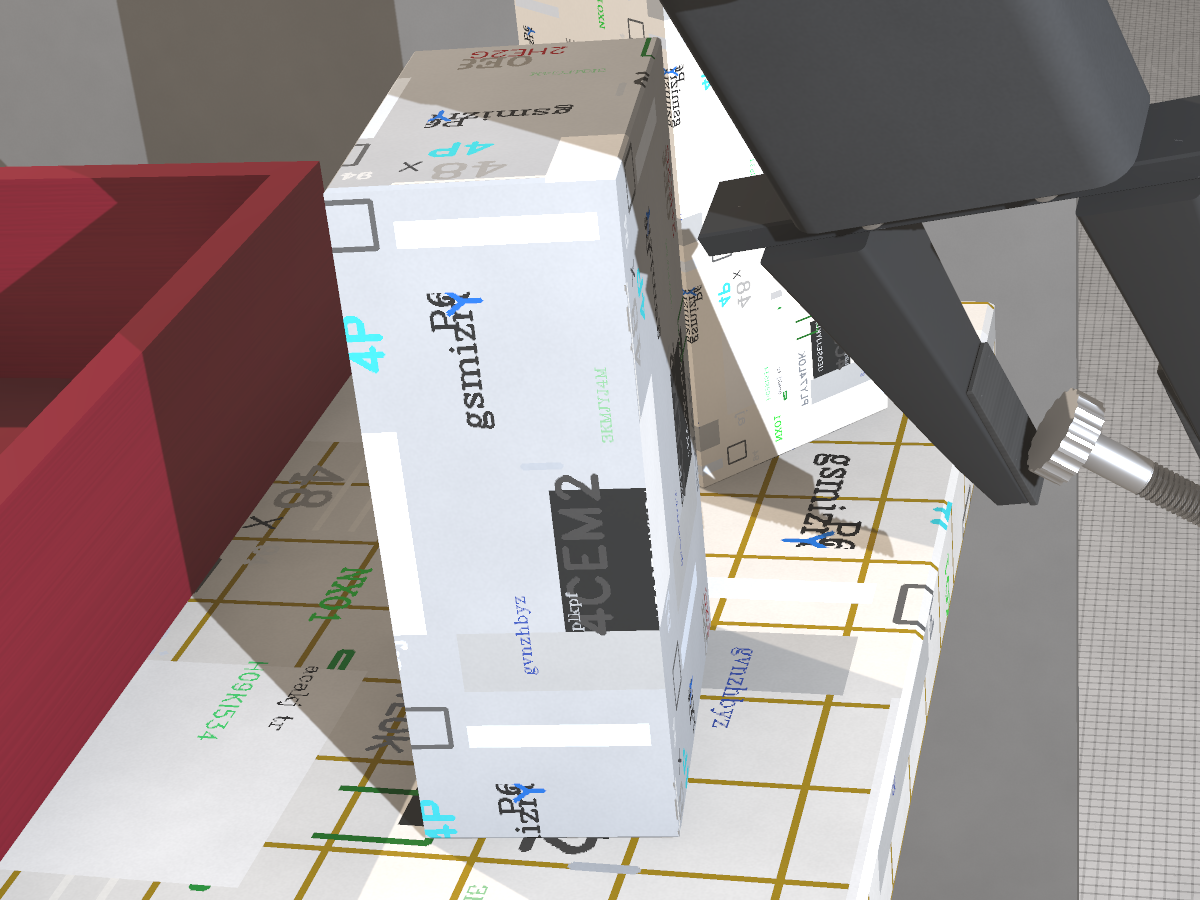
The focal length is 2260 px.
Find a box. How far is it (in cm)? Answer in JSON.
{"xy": [530, 434], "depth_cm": 46.7}
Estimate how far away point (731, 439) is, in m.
0.659
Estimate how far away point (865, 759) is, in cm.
53.0
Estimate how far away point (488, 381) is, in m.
0.462
